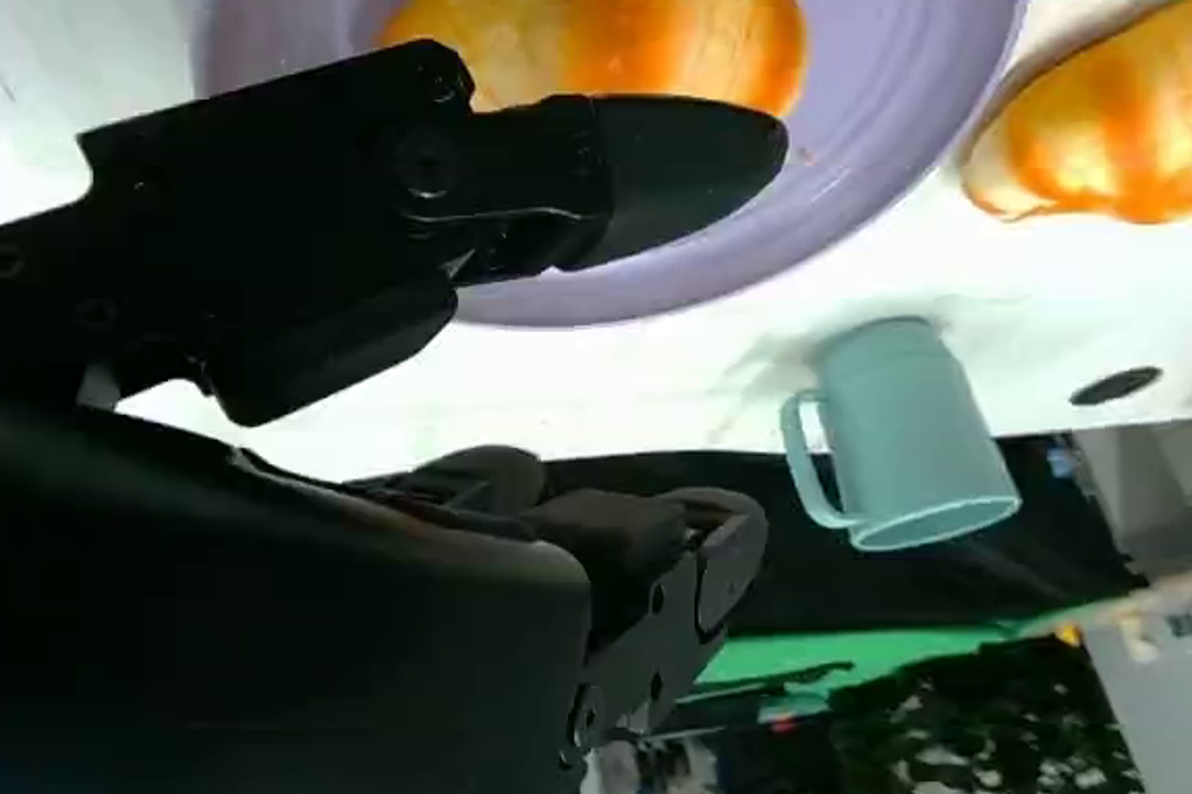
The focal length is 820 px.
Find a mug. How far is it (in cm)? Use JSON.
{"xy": [919, 463], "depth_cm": 36.5}
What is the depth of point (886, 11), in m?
0.21
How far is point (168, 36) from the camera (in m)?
0.19
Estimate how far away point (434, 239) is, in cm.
8.2
